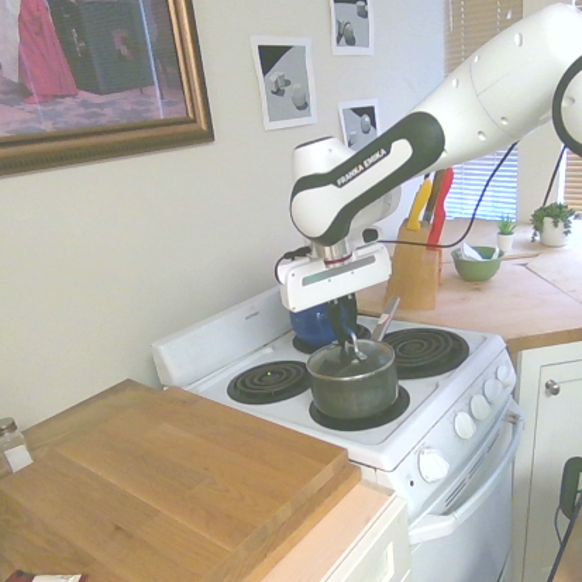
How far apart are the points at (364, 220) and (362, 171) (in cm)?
10.7
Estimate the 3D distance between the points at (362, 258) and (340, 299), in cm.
7.9
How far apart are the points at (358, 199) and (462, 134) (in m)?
0.15
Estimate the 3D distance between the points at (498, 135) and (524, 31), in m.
0.11
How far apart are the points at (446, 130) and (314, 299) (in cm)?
38.1
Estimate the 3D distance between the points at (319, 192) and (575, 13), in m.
0.34
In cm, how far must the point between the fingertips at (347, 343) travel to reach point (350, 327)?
3.5
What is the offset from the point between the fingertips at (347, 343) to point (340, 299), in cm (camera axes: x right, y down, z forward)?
-1.1, -7.5, -4.8
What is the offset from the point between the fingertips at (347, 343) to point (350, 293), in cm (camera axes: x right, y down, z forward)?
0.5, -8.5, -4.2
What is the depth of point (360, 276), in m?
0.97
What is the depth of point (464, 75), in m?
0.63
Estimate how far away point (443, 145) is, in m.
0.65
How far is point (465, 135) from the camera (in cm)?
64.3
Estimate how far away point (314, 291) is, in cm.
93.2
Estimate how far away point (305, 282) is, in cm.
92.1
